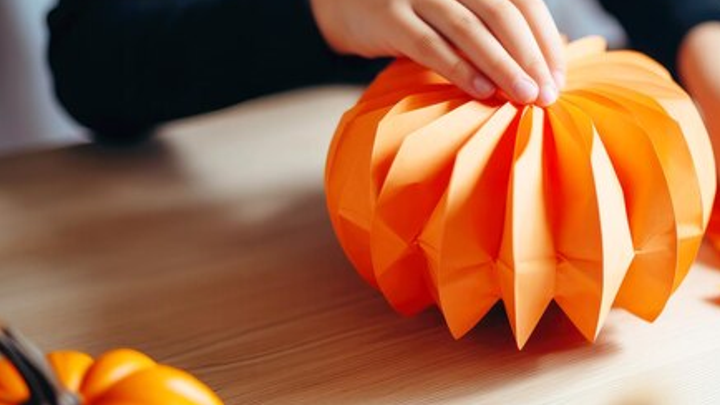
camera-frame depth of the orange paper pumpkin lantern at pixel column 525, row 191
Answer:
70.6 centimetres
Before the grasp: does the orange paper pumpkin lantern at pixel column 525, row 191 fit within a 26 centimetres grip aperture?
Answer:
yes
